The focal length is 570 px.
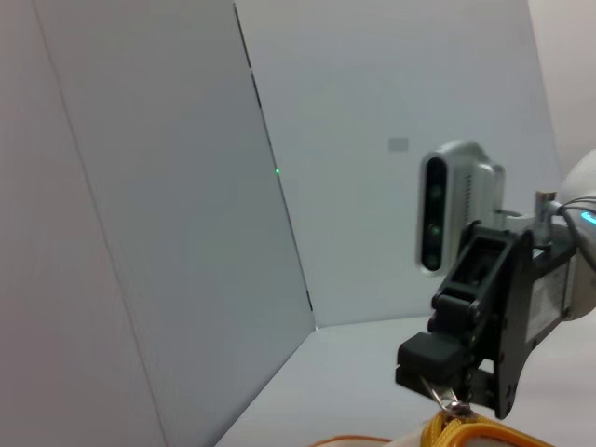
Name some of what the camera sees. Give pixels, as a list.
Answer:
- silver zipper (453,403)
- food bag (474,434)

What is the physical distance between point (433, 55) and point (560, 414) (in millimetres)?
495

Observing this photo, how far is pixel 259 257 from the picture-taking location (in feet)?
2.71

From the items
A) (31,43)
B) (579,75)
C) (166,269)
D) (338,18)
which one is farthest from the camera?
(579,75)

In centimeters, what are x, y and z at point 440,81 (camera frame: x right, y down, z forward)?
(20.7, -20.3, 79.9)

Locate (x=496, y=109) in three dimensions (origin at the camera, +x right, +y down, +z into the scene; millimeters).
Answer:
(280, -160, 781)

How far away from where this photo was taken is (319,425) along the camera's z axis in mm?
618

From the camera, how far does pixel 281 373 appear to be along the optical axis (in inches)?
30.92

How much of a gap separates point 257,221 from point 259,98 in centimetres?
21.1

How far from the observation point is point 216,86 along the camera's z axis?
809mm

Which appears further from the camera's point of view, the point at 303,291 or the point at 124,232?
the point at 303,291

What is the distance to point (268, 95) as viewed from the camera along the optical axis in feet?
2.97

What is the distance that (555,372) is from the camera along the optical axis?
601 millimetres

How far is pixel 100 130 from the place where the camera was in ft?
1.92

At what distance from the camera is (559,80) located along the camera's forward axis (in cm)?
123.7

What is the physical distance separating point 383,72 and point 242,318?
40.6 centimetres

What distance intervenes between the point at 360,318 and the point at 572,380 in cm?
38.3

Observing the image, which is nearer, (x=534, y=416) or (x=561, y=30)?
(x=534, y=416)
